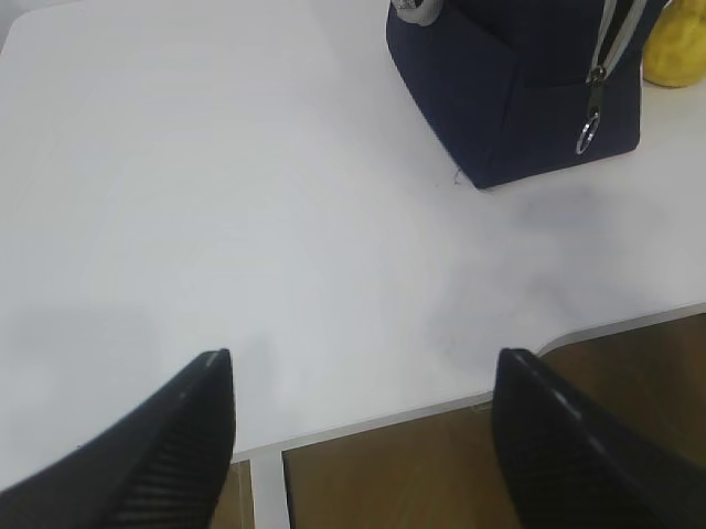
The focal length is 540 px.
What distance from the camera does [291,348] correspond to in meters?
0.37

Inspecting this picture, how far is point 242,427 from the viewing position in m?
0.34

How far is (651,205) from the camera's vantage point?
41.0cm

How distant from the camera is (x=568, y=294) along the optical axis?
37.3 cm

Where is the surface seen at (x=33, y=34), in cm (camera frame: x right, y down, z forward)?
(-37.7, -25.0, 64.4)

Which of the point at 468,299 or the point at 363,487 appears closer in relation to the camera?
the point at 468,299

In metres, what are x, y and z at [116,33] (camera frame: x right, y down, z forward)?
(-0.272, -0.245, 0.627)

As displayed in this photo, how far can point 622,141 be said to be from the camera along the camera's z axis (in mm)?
421

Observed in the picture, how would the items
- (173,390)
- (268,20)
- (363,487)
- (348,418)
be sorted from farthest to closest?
(363,487) → (268,20) → (348,418) → (173,390)

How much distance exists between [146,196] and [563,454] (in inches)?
17.50

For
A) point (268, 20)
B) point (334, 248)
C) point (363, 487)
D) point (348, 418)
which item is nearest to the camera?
point (348, 418)

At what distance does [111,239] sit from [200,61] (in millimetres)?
238

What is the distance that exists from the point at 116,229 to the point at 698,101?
0.50m

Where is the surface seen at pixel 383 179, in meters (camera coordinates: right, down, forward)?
(0.025, -0.057, 0.453)

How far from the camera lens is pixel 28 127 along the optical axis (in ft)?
1.78

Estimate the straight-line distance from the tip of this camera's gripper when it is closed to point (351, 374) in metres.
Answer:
0.24

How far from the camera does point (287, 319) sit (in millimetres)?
383

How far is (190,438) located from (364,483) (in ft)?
3.29

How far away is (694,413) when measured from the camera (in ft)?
3.43

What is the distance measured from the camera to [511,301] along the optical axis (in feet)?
1.23

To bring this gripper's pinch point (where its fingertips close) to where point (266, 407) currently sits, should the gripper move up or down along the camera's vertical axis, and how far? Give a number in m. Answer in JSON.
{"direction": "down", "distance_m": 0.071}

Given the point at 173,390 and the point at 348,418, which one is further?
the point at 348,418

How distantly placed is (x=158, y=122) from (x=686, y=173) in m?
0.46

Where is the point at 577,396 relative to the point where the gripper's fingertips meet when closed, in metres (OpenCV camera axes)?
(0.036, -0.006, -0.026)

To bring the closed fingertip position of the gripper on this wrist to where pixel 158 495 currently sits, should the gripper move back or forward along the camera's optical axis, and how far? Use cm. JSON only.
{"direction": "back", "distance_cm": 4.0}

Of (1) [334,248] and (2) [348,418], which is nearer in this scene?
(2) [348,418]

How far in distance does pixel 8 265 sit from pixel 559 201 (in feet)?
1.44
